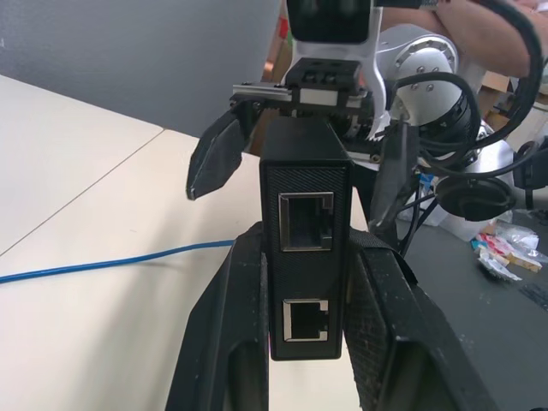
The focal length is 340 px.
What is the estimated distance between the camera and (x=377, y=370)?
63 millimetres

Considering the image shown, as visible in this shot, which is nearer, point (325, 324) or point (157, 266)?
point (325, 324)

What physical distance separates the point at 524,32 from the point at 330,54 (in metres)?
0.086

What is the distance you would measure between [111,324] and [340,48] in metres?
0.255

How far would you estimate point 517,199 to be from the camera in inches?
12.20

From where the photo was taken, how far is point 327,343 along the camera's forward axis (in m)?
0.089

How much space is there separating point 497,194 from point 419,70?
5.86 inches

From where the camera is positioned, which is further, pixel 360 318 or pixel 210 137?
pixel 210 137

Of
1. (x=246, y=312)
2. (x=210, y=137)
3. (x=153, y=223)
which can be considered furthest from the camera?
(x=153, y=223)

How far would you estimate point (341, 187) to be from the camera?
0.255 ft

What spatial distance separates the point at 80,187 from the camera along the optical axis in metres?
0.406

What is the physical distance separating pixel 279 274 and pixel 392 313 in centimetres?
3.0

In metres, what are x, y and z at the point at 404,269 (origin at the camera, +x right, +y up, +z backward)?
(0.028, -0.014, -0.073)

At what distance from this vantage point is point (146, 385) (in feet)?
0.766

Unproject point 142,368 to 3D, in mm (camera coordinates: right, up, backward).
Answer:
(-96, -118, -242)

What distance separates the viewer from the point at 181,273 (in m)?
0.329

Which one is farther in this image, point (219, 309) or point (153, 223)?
point (153, 223)

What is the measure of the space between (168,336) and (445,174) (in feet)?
0.890

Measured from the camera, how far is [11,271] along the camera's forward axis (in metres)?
0.276

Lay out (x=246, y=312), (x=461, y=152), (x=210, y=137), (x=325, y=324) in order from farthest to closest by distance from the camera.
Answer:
(x=461, y=152)
(x=210, y=137)
(x=325, y=324)
(x=246, y=312)

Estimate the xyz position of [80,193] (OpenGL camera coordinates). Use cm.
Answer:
(-23.1, 1.5, -39.7)

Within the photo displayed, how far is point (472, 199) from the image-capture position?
1.052 ft

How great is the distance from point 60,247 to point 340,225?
320 millimetres
